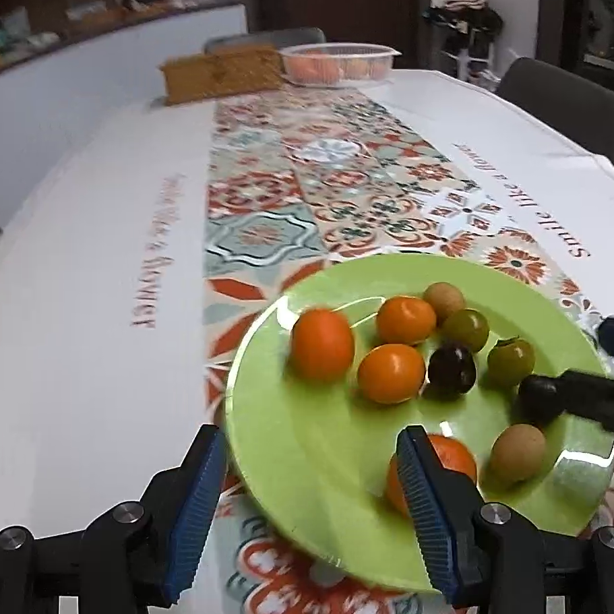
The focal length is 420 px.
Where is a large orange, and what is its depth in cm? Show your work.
Location: (321, 338)
Edges: (322, 308), (322, 381)
Apparent size = 381 − 308 = 73 px
Real size ≈ 3.9 cm
Depth = focal length × real size ÷ apparent size = 420 × 3.9 ÷ 73 = 22.4 cm
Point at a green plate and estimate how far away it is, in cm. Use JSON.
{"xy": [314, 450], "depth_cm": 19.6}
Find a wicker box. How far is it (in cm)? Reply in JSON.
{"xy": [254, 67], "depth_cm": 73.7}
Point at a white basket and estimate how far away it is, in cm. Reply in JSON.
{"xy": [333, 64], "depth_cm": 73.6}
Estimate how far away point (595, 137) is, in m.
0.508
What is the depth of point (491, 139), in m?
0.523
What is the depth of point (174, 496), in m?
0.085
